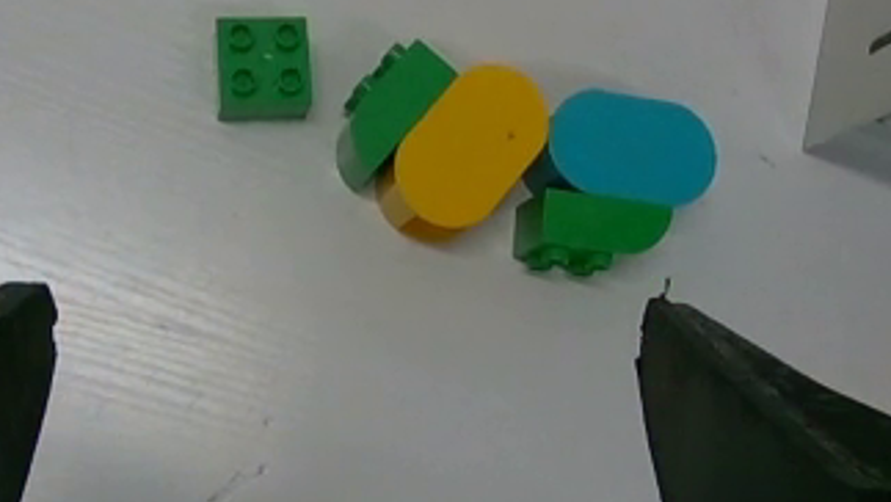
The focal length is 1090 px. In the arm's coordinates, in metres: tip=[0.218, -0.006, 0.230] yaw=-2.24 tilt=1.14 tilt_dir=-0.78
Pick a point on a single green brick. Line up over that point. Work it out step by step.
Single green brick: at (263, 67)
Where the gripper would land: (220, 404)
Offset right in the picture ≈ 0.009 m
Offset up in the picture ≈ 0.111 m
Picture right, in the arm's axes = (cos(yaw), sin(yaw)) = (cos(-2.24), sin(-2.24)) = (-0.620, -0.784)
Picture up, in the arm's axes = (-sin(yaw), cos(yaw)) = (0.784, -0.620)
Move = offset right × picture right + offset up × picture up = 0.009 × (-0.620, -0.784) + 0.111 × (0.784, -0.620) = (0.081, -0.076) m
Target = tip + move = (0.218, -0.006) + (0.081, -0.076) = (0.299, -0.082) m
Length of the move = √(0.081² + (-0.076)²) = 0.111 m
Already lined up (within 0.02 m)? 0.111 ≥ 0.02, so no
